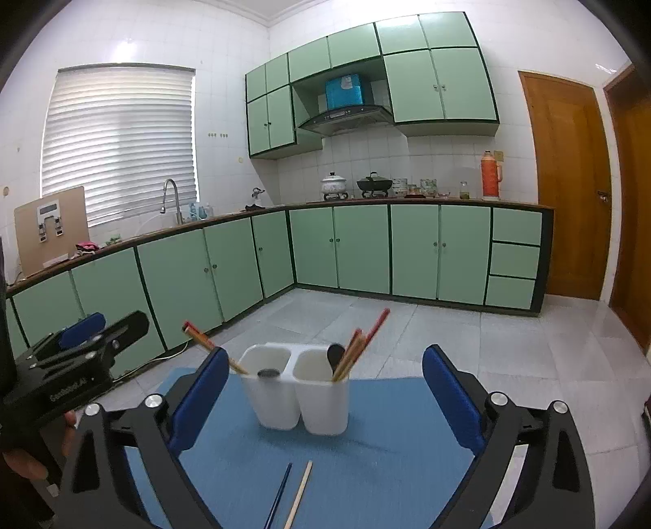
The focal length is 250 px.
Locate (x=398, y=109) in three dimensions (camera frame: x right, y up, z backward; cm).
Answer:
(53.8, 123.8, -148.6)

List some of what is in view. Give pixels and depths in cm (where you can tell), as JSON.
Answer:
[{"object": "blue mat", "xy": [378, 440], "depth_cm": 30.4}, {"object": "black spoon", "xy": [335, 356]}, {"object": "wooden chopstick", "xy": [299, 492]}, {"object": "white two-compartment utensil holder", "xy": [299, 389], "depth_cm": 28.8}, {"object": "dark blue chopstick", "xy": [278, 495]}]

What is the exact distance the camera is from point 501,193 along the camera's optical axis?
1.652 meters

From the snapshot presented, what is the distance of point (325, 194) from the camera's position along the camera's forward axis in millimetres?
2196

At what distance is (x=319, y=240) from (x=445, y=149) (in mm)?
1398

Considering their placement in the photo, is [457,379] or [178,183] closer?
[457,379]

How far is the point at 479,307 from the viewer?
1566mm

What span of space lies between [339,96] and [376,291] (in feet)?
5.787

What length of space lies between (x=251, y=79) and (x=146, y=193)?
5.570 feet

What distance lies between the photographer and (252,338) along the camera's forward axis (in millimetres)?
1578

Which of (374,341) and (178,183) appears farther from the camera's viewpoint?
(178,183)

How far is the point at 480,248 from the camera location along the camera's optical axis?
1441mm

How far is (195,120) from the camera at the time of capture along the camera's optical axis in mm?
1752

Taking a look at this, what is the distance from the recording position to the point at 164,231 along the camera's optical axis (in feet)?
4.153

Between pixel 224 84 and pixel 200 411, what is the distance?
9.619 ft

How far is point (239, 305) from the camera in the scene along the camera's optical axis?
1811 millimetres

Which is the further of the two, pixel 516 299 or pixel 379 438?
pixel 516 299

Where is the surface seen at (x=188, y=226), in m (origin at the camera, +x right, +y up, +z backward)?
(-0.871, 0.319, -1.398)
